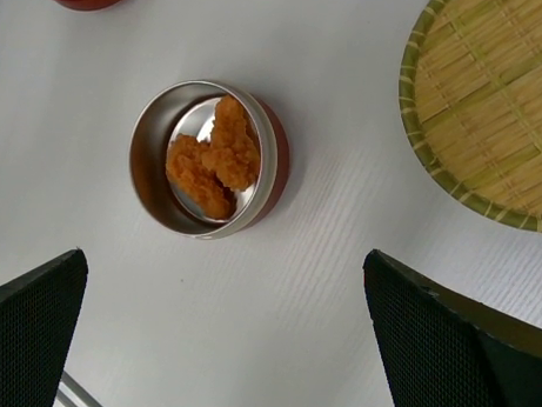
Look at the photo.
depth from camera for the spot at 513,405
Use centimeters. 7.5
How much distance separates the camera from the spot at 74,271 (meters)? 0.132
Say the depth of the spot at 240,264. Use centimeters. 37.0
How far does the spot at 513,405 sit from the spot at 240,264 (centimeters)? 30.2
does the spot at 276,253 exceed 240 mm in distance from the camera Yes.
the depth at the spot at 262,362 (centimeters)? 36.7
